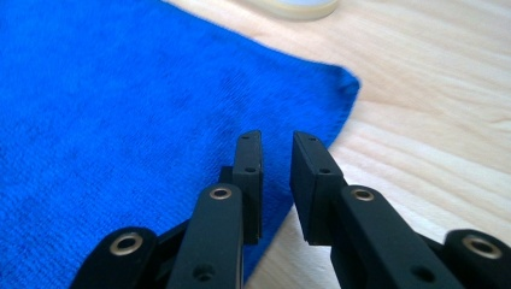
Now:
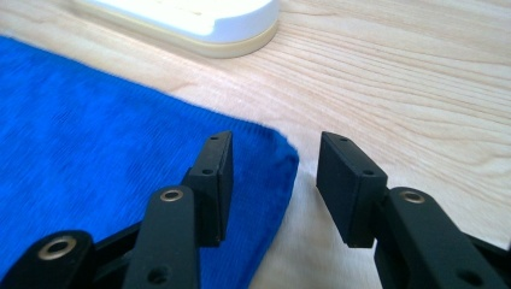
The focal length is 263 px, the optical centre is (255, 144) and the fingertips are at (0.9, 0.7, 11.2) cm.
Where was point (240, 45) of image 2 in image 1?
[308, 10]
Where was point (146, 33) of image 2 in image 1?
out of view
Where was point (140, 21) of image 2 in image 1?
out of view
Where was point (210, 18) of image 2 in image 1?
out of view
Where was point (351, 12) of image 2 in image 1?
[400, 2]
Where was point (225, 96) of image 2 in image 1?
[294, 47]
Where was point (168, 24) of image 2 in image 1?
out of view
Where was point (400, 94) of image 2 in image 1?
[435, 67]
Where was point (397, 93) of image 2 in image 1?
[432, 66]
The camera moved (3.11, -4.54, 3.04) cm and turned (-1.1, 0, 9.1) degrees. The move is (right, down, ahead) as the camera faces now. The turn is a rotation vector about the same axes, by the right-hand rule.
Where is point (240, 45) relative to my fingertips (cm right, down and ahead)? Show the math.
Match in image 1: (308, 10)
Lens distortion: small
With the camera's turn undone = (308, 10) rotated by (1.1, 0, -9.1) degrees = (286, -3)
Disparity in y = -3 - 45 = -48 px
Pixels from centre = -3 - 144 = -147 px
Depth = (focal length * move down - pixels from centre * move ahead) / disparity = (263 * (-4.54) - (-147) * 3.04) / (-48) = (-1194.02 - (-446.88)) / (-48) = -747.14 / (-48) = 15.6 cm
Right of the camera = (x - centre x) * depth / focal length = (240 - 255) * 15.6 / 263 = -0.9 cm
Down from the camera = (y - centre y) * depth / focal length = (45 - 144) * 15.6 / 263 = -5.9 cm
Offset = (right, down, depth) - fingertips = (-0.9, -5.9, 15.6) - (0.9, 0.7, 11.2) = (-1.8, -6.6, 4.4) cm
Between the fingers? no
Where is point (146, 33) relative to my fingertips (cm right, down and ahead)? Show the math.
Match in image 1: out of view, so can't triangulate
Depth ≈ 17.1 cm
Right of the camera = (x - centre x) * depth / focal length = (146 - 255) * 17.1 / 263 = -7.1 cm
Down from the camera = (y - centre y) * depth / focal length = (33 - 144) * 17.1 / 263 = -7.2 cm
Offset = (right, down, depth) - fingertips = (-7.1, -7.2, 17.1) - (0.9, 0.7, 11.2) = (-8.0, -7.9, 5.9) cm
Between the fingers? no
